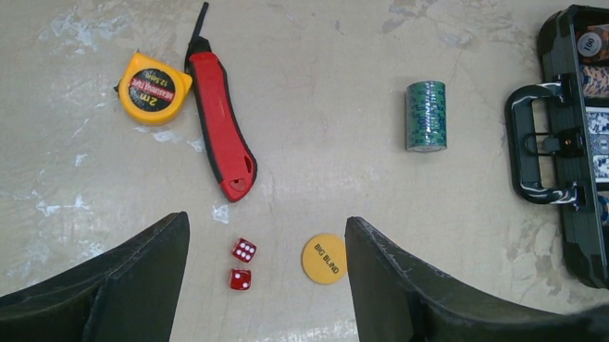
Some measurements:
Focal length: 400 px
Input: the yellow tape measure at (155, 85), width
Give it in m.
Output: 0.056
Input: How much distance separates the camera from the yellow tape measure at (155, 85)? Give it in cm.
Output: 35.5
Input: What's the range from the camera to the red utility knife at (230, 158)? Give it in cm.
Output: 36.3
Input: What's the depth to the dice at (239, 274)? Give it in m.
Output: 0.357
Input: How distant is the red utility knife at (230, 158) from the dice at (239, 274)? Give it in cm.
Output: 10.5
